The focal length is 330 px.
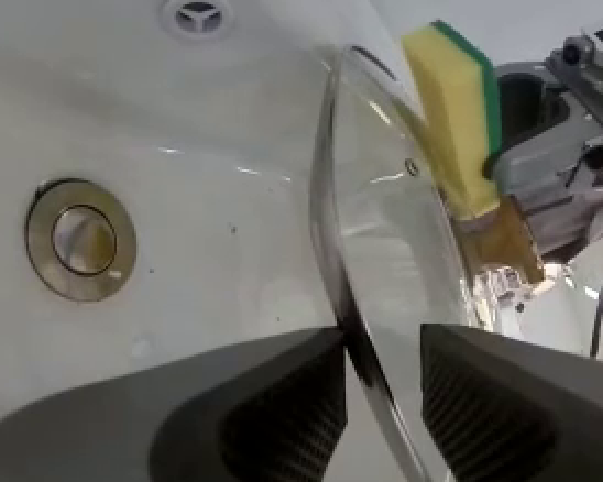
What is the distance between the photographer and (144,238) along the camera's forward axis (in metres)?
0.185

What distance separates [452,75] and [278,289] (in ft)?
0.619

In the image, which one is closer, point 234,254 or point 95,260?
point 95,260

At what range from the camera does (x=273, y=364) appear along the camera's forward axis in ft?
0.278

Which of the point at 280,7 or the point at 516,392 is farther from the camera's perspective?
the point at 280,7

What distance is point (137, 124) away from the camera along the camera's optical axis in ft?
0.578

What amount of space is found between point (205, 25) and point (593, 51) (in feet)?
0.890

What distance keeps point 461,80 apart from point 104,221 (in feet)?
0.662

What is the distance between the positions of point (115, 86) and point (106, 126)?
0.028 meters

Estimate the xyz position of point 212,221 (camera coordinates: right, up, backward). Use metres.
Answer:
(-0.058, 0.012, -0.222)

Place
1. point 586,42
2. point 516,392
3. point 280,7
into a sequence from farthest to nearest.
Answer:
point 586,42 → point 280,7 → point 516,392

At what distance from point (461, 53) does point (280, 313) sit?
21.2 centimetres

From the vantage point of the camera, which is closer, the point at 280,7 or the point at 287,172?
the point at 280,7

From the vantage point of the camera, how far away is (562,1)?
0.854 ft

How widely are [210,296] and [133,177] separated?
8.2 cm

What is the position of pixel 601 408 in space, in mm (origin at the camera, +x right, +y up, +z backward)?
(51, -35, -44)

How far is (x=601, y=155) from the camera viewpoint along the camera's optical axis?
0.184 meters

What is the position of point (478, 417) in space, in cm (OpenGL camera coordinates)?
(4.1, -4.6, -7.4)

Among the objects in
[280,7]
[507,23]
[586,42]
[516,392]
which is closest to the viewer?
[516,392]

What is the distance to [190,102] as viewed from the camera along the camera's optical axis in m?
0.170

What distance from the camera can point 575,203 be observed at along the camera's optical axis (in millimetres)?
640

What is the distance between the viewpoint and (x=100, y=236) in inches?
6.54

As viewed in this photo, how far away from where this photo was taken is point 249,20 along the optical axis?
0.127 metres
